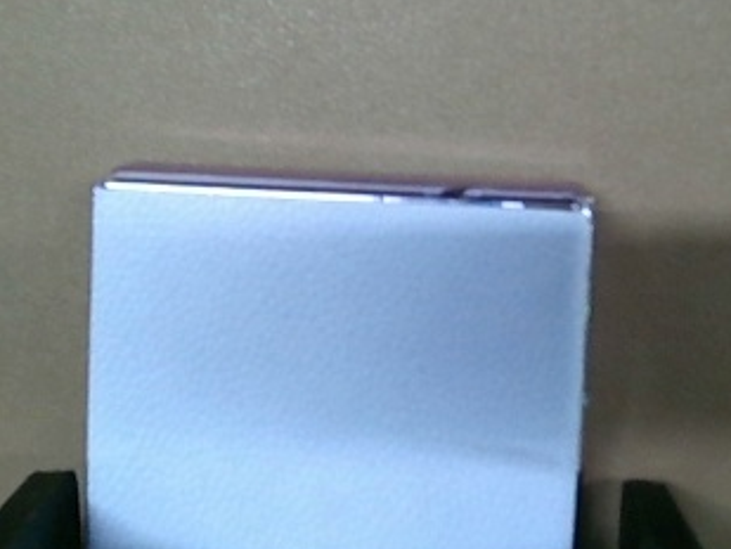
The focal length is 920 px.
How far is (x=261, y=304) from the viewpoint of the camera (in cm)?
13.9

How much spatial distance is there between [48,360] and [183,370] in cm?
3.7

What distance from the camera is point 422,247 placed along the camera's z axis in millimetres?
133

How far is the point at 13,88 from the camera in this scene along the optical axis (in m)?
0.16

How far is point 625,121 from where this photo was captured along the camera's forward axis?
0.461ft

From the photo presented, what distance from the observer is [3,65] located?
0.16 m

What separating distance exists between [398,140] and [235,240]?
32mm

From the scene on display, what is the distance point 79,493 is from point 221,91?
7.4 cm

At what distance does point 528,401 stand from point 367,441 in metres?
0.02

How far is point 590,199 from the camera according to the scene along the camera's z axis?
13.7 cm

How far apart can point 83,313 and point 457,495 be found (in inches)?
2.84

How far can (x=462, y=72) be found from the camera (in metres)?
0.14

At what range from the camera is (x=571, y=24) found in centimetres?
14.0

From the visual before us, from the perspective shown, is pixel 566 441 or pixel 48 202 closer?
pixel 566 441

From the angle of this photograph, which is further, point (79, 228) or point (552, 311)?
point (79, 228)

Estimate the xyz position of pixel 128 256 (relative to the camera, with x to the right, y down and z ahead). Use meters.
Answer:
(-0.036, -0.003, 0.142)

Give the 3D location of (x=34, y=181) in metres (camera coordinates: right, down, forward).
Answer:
(-0.058, -0.017, 0.162)

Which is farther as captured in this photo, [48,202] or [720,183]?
[48,202]

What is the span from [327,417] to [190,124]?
55 mm

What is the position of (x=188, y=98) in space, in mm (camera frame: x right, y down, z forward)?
(-30, -30, 155)

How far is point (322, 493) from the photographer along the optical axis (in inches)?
5.57
